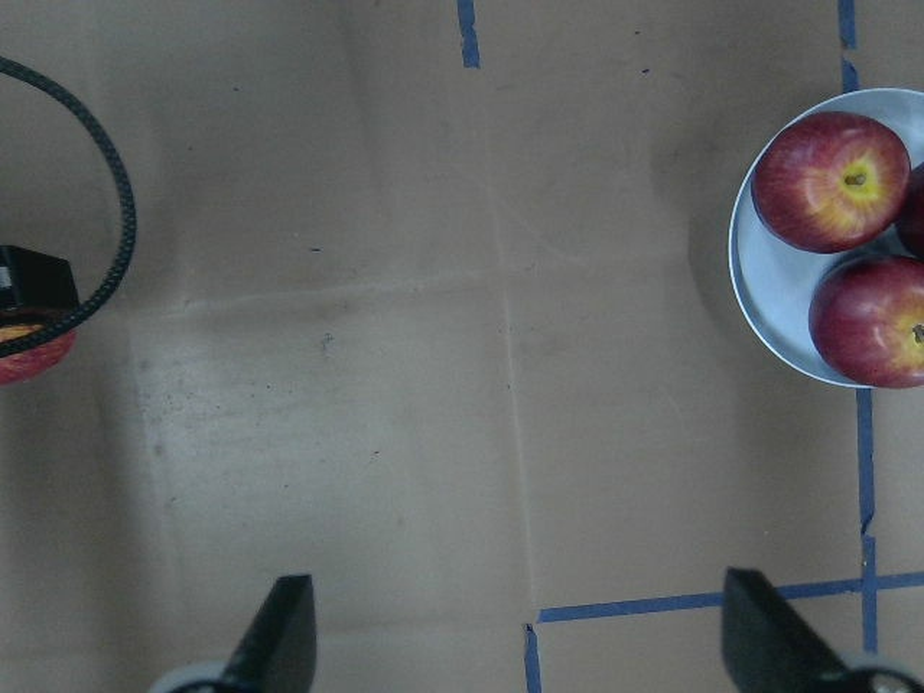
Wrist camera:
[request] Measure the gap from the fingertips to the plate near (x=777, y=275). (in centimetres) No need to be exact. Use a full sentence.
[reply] Measured from the fingertips, the plate near (x=777, y=275) is 35 cm away.
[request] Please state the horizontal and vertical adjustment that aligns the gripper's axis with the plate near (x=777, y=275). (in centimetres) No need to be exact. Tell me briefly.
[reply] The gripper should go 19 cm right and 8 cm up.
